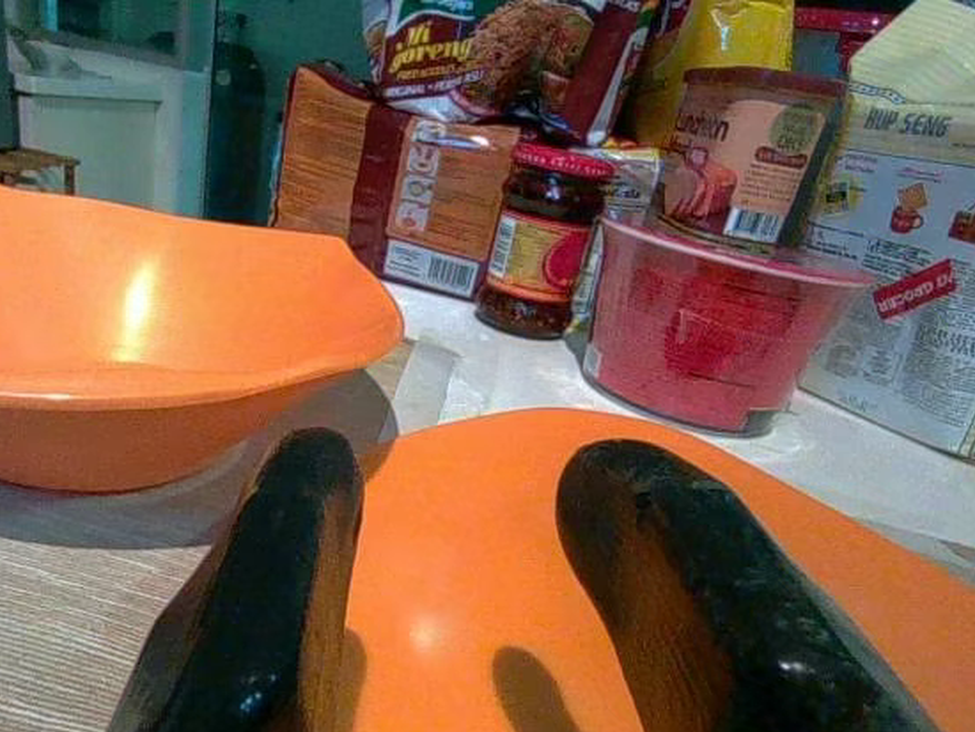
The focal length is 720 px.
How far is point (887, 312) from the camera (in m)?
0.388
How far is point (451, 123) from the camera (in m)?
0.451
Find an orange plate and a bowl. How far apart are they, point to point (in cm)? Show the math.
Orange plate: pixel (128, 341), depth ≈ 25.0 cm
Bowl: pixel (706, 332), depth ≈ 32.2 cm
Difference across the image ≈ 23.4 cm
Depth difference = 32.2 − 25.0 = 7.2 cm
Distance = √(difference across the image² + depth difference²) = √(23.4² + 7.2²) = 24.5 cm
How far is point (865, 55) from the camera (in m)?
0.400
